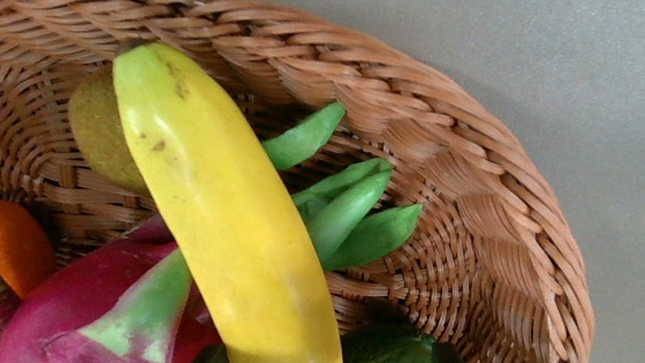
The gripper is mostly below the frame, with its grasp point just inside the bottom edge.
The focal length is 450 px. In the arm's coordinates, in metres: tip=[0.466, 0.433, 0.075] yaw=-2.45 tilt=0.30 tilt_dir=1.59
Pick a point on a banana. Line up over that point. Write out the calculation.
Banana: at (219, 191)
Spot straight below the gripper: (329, 358)
Error right in the picture ≈ -0.026 m
Error up in the picture ≈ 0.069 m
Picture right, in the arm's axes = (cos(yaw), sin(yaw)) = (cos(-2.45), sin(-2.45)) = (-0.770, -0.638)
Picture up, in the arm's axes = (-sin(yaw), cos(yaw)) = (0.638, -0.770)
Move = error right × picture right + error up × picture up = -0.026 × (-0.770, -0.638) + 0.069 × (0.638, -0.770) = (0.064, -0.037) m
New position = tip + move = (0.466, 0.433) + (0.064, -0.037) = (0.530, 0.396) m
Distance to move = √(0.064² + (-0.037)²) = 0.074 m
Lined up before the move (within 0.02 m)? 0.074 ≥ 0.02, so no
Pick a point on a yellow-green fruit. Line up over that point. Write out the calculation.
Yellow-green fruit: at (93, 105)
Spot straight below the gripper: (329, 358)
Error right in the picture ≈ -0.084 m
Error up in the picture ≈ 0.089 m
Picture right, in the arm's axes = (cos(yaw), sin(yaw)) = (cos(-2.45), sin(-2.45)) = (-0.770, -0.638)
Picture up, in the arm's axes = (-sin(yaw), cos(yaw)) = (0.638, -0.770)
Move = error right × picture right + error up × picture up = -0.084 × (-0.770, -0.638) + 0.089 × (0.638, -0.770) = (0.121, -0.015) m
New position = tip + move = (0.466, 0.433) + (0.121, -0.015) = (0.587, 0.418) m
Distance to move = √(0.121² + (-0.015)²) = 0.122 m
Lined up before the move (within 0.02 m)? 0.122 ≥ 0.02, so no
